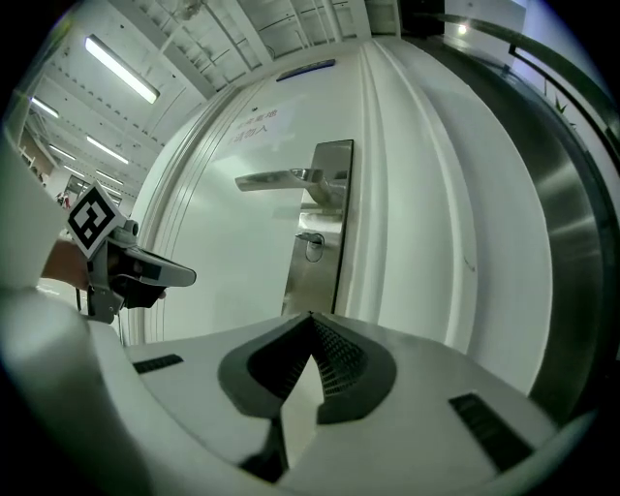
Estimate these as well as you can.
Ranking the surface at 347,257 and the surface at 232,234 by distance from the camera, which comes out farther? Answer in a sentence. Of the surface at 347,257 and the surface at 232,234, the camera is farther from the surface at 232,234.
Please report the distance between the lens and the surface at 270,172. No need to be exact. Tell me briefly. The surface at 270,172 is at a depth of 0.18m.
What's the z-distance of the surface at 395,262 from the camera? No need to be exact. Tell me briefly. The camera is separated from the surface at 395,262 by 0.14m.
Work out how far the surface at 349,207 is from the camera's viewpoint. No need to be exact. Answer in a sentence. In this image, the depth of the surface at 349,207 is roughly 0.20m.
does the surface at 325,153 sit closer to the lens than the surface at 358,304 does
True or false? false
